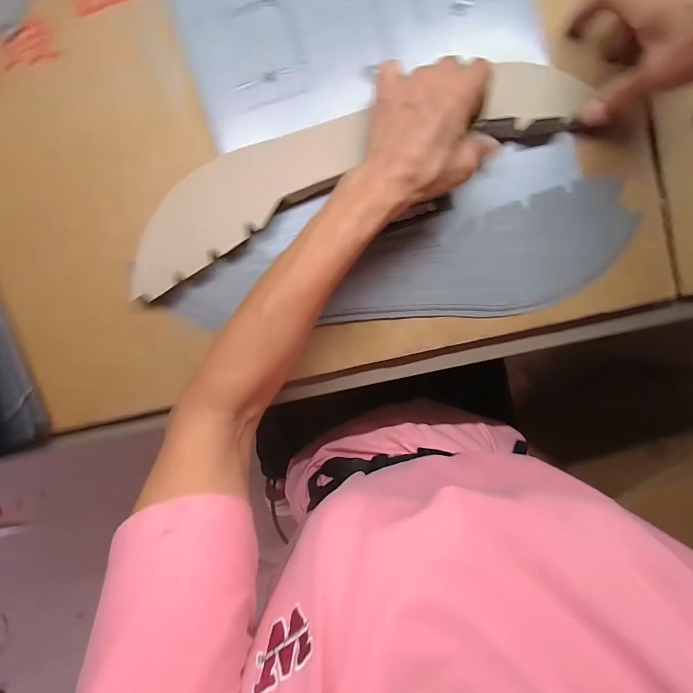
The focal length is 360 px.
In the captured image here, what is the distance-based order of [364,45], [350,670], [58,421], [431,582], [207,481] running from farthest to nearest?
[58,421] → [364,45] → [207,481] → [431,582] → [350,670]

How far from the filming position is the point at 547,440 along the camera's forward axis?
1029mm

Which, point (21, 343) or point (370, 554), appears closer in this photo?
point (370, 554)

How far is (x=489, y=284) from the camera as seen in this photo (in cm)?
30.9

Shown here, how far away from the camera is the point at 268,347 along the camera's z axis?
0.240m

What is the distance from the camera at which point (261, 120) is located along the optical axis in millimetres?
297

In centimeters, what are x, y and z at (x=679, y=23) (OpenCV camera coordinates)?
(19.8, -19.2, 21.6)

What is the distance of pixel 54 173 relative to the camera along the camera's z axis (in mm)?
299

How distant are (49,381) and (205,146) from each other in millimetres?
258

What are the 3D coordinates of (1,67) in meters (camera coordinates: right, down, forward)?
(-0.294, -0.238, 0.298)

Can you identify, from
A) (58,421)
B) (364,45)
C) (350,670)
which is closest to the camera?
(350,670)

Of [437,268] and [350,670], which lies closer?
[350,670]

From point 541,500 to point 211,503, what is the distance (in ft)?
0.671

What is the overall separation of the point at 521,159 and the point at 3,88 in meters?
0.437

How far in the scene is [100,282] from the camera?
315 mm

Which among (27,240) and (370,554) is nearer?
(370,554)

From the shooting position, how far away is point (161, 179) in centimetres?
30.2

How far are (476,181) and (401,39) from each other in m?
0.130

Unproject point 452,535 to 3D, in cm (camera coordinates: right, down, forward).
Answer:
(6.2, 11.1, 21.2)

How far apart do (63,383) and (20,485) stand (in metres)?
1.256

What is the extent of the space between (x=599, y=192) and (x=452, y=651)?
335mm

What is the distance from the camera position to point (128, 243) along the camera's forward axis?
312 millimetres

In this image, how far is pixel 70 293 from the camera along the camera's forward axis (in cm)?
31.5
